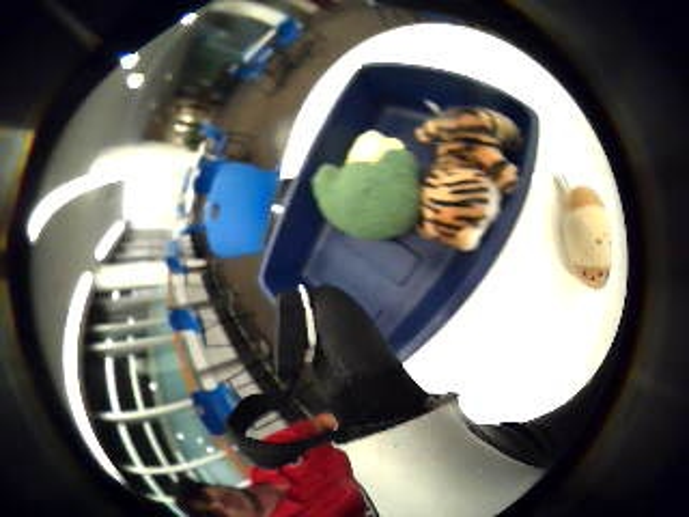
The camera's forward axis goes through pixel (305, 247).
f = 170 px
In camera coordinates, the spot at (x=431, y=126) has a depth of fourteen centimetres.
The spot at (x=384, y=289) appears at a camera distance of twenty-four centimetres.
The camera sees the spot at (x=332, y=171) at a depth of twenty-two centimetres.
